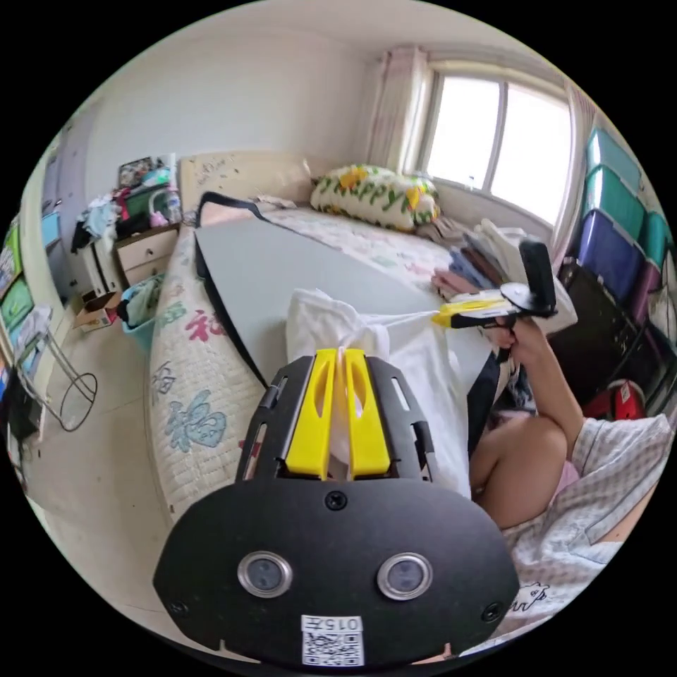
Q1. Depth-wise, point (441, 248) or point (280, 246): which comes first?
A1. Point (280, 246).

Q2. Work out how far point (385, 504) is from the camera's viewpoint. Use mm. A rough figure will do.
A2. Approx. 44 millimeters.

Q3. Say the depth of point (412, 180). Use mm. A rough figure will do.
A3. Approx. 1247 millimeters.

